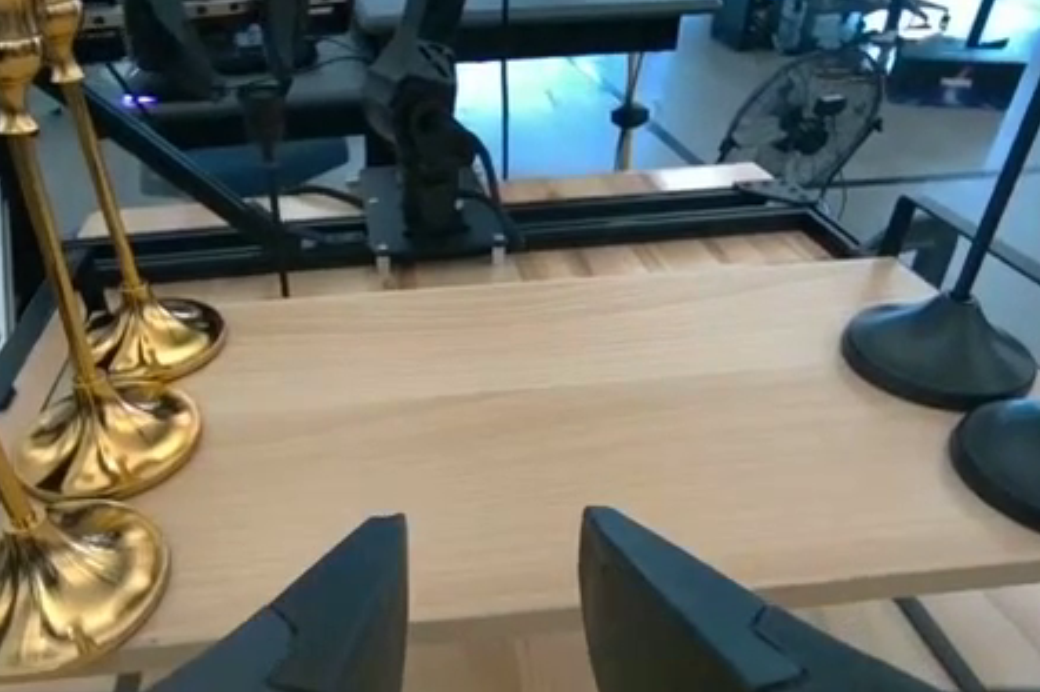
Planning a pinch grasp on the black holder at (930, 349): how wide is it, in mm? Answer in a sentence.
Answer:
From the image, the width of the black holder at (930, 349) is estimated at 64 mm.
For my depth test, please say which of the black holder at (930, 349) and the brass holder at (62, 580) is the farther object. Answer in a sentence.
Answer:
Looking at the black holder at (930, 349) and the brass holder at (62, 580), the one further back is the black holder.
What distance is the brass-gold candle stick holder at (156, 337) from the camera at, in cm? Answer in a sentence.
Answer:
The camera sees the brass-gold candle stick holder at (156, 337) at a depth of 32.3 cm.
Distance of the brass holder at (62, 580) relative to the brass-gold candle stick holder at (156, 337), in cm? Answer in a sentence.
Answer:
Going straight from the brass-gold candle stick holder at (156, 337) to the brass holder at (62, 580) covers 13.0 cm.
